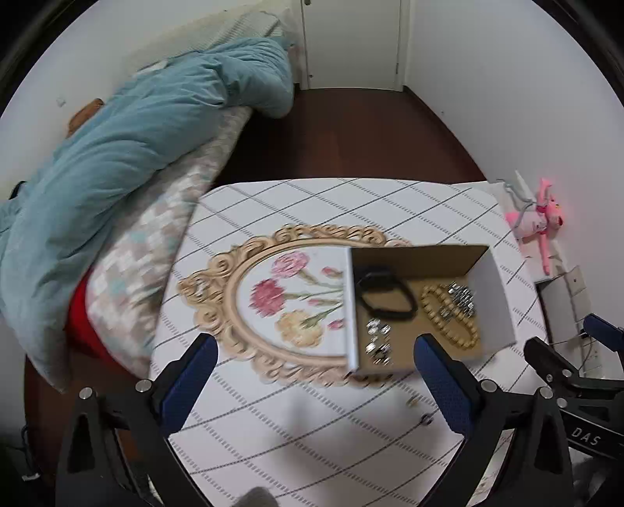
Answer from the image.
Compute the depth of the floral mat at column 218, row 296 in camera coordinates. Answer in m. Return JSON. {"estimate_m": 0.288}
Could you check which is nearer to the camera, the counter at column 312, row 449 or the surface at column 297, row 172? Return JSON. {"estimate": "counter at column 312, row 449"}
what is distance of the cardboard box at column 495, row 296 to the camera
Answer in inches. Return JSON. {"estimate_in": 8.3}
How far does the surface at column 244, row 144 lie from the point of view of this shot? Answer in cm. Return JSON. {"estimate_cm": 124.3}
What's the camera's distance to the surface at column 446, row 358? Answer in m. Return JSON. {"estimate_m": 0.081}
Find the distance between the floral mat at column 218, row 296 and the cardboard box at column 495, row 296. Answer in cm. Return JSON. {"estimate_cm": 33.5}
